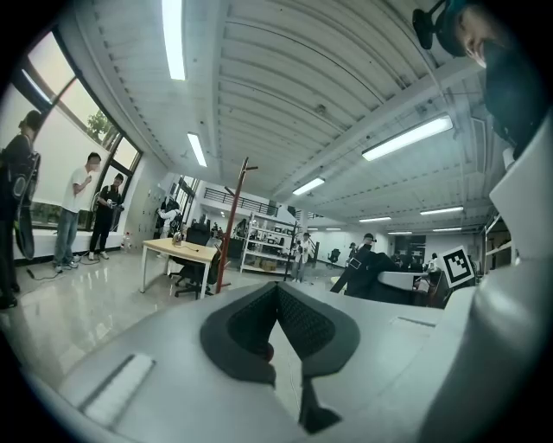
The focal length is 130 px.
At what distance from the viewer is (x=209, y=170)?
369.4cm

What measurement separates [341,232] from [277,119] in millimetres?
5030

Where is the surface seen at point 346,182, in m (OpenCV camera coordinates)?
(1.713, -0.946, 2.798)

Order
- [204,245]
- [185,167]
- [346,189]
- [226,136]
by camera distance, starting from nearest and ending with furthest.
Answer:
[226,136]
[204,245]
[346,189]
[185,167]

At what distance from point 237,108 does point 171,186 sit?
4.108m

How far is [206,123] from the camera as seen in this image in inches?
70.21

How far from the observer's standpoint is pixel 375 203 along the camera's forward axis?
3425mm

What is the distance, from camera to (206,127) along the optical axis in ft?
6.194

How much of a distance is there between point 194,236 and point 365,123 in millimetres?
3324

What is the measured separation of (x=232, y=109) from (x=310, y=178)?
2.263 meters

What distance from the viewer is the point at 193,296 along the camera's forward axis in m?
1.692

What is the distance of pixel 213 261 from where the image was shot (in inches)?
68.47

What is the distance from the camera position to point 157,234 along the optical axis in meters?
3.301

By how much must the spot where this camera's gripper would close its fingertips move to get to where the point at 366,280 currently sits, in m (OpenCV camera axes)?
(0.179, 0.066, 0.107)

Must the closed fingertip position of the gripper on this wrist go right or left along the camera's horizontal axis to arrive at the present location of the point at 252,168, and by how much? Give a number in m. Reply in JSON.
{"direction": "left", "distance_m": 0.159}

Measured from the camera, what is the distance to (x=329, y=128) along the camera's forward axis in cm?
154.2

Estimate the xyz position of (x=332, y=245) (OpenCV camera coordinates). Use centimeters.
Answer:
(254.0, 102.9, 535.7)

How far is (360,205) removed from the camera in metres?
3.826

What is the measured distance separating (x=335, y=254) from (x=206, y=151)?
5.794 m

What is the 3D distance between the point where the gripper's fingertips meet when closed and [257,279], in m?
3.568

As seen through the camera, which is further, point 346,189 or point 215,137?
point 346,189

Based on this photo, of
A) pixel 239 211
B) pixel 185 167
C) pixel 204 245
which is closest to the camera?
pixel 204 245

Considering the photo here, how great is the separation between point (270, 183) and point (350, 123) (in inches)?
109.16

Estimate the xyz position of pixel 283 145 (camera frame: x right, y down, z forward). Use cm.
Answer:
(17.6, -137.4, 214.9)

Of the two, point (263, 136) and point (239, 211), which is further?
point (239, 211)

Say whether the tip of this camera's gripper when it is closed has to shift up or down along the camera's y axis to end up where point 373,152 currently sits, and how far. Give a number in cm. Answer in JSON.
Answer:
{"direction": "up", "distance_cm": 95.4}

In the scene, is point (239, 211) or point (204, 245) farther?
point (239, 211)
